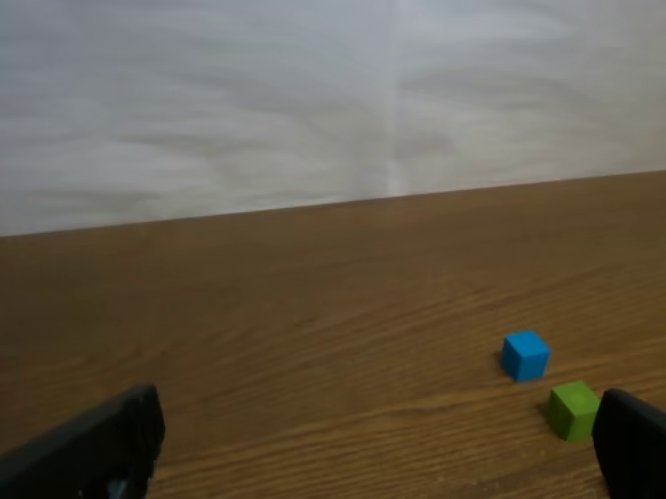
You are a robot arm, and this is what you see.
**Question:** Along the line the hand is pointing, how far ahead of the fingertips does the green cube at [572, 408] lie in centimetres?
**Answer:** 16

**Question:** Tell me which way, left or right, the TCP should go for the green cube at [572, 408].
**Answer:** right

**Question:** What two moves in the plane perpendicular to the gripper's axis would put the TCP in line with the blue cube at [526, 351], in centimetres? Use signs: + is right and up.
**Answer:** (11, -15)

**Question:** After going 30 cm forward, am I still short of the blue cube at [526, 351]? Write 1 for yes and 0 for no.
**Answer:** 0

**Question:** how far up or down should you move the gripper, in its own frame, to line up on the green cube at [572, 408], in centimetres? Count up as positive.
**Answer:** -16

